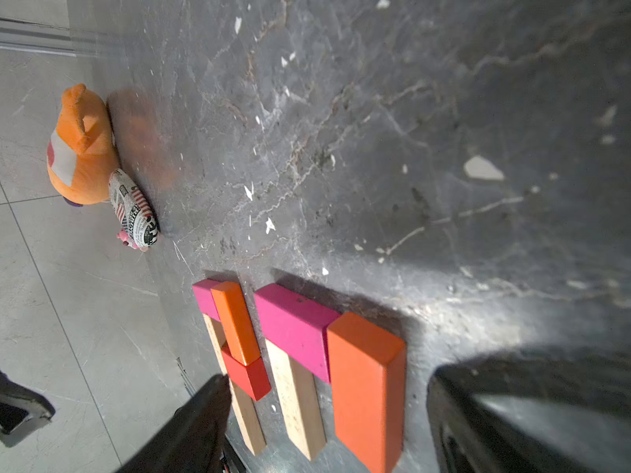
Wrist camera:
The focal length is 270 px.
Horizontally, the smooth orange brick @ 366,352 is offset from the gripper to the right.
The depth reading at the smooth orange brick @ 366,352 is one hundred millimetres.
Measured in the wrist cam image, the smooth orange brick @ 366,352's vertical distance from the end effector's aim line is seven millimetres up.
